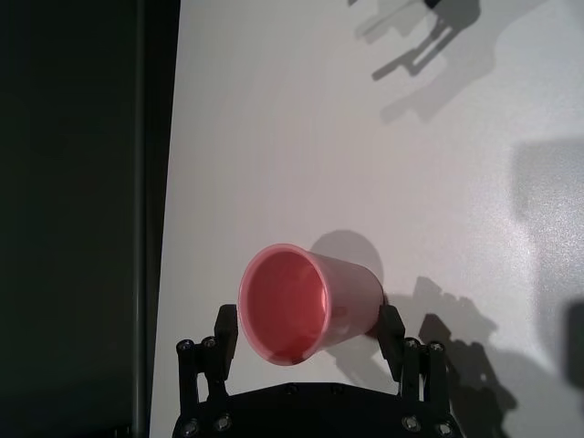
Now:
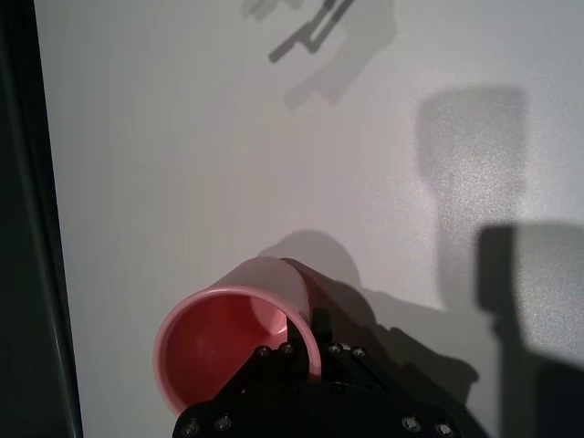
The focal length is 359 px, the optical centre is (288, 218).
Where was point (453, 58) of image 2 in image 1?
[547, 95]
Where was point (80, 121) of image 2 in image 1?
[198, 111]
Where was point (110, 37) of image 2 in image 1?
[236, 44]
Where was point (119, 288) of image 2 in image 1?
[205, 256]
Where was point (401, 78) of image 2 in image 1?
[493, 107]
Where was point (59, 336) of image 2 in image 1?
[139, 293]
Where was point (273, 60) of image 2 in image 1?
[375, 78]
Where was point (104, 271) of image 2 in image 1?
[194, 239]
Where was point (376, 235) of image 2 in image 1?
[443, 245]
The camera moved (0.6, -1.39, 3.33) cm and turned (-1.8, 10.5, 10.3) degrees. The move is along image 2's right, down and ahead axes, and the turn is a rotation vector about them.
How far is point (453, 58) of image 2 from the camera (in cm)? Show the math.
Match in image 1: (547, 95)
Lens distortion: small
Without the rotation = (547, 95) rotated by (1.8, -10.5, -10.3) degrees = (437, 60)
Disparity in x = 437 - 453 = -16 px
Pixels from centre = 437 - 288 = 149 px
Depth = (focal length * move right - pixels from centre * move ahead) / disparity = (359 * 0.6 - 149 * 3.33) / (-16) = (215.4 - 496.17) / (-16) = -280.77 / (-16) = 17.5 cm
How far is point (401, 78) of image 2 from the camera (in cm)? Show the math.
Match in image 1: (493, 107)
Lens distortion: small
Without the rotation = (493, 107) rotated by (1.8, -10.5, -10.3) degrees = (393, 76)
Disparity in x = 393 - 401 = -8 px, too small to triangulate
Depth ~ 19.7 cm
